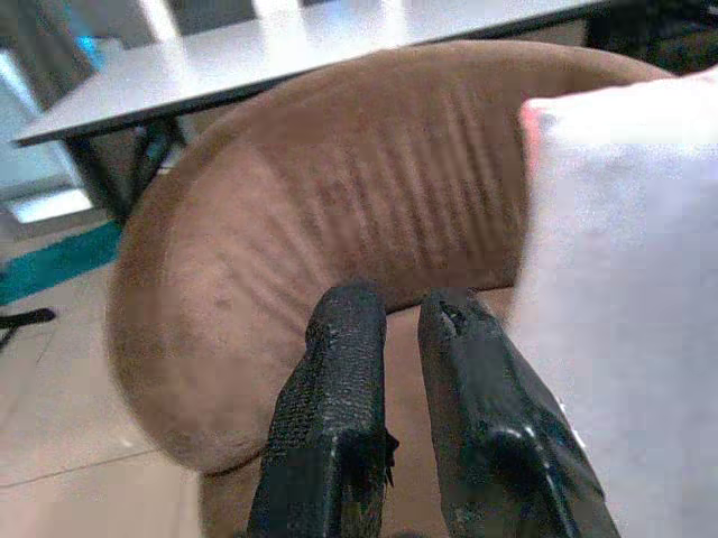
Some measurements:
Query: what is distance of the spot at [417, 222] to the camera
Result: 69.4 centimeters.
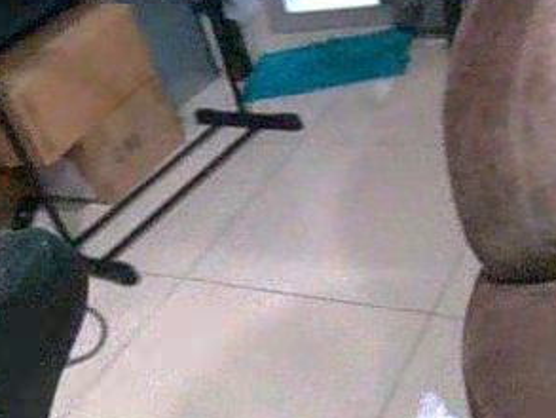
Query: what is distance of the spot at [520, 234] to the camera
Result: 75.9 centimeters.
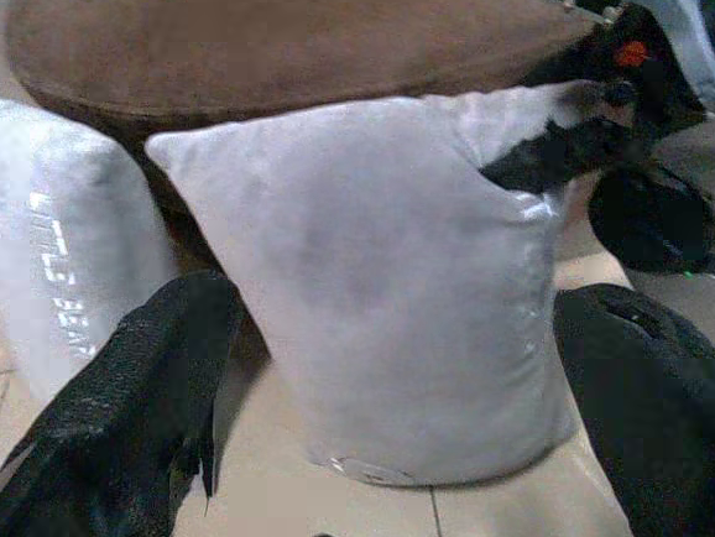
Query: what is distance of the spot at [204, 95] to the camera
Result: 36.2 centimeters.
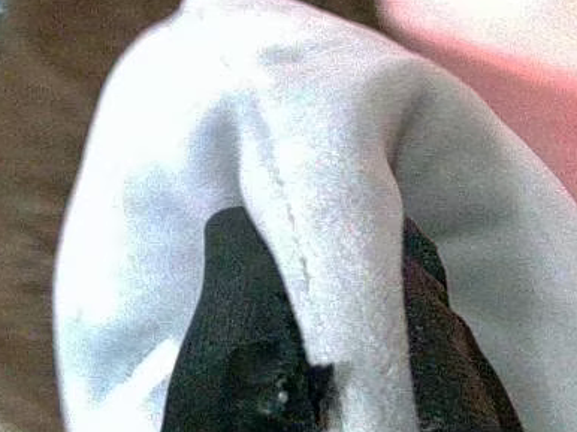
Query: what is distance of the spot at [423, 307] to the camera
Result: 6.4 centimeters.
